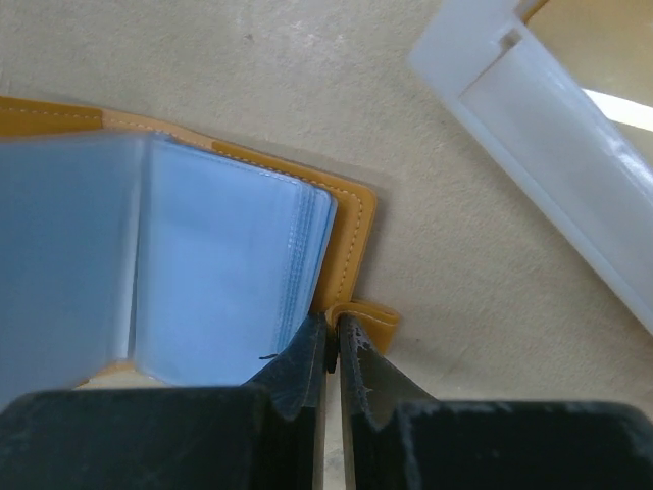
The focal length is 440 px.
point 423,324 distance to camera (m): 0.155
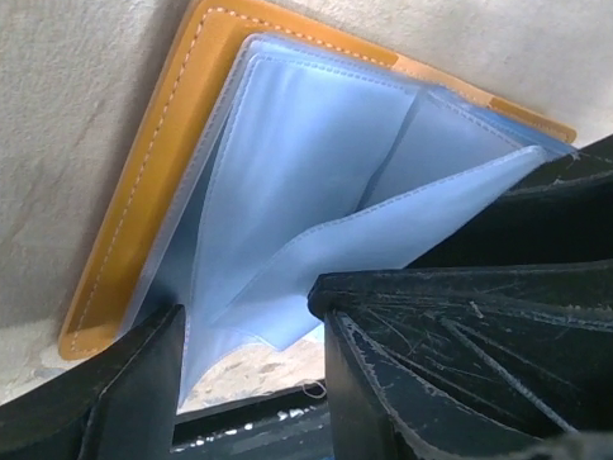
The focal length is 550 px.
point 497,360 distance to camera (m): 0.135
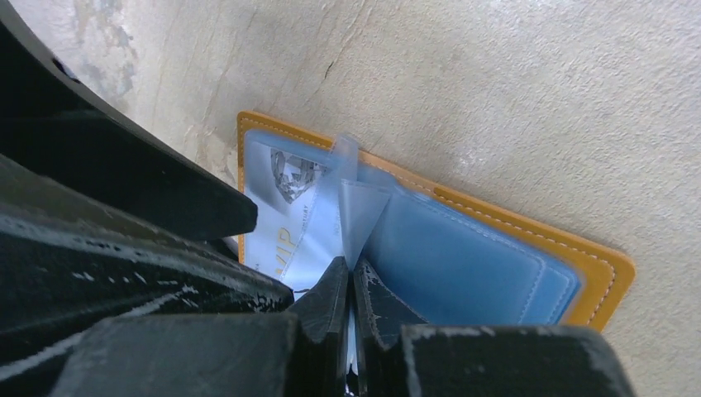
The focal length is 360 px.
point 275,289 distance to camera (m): 0.104
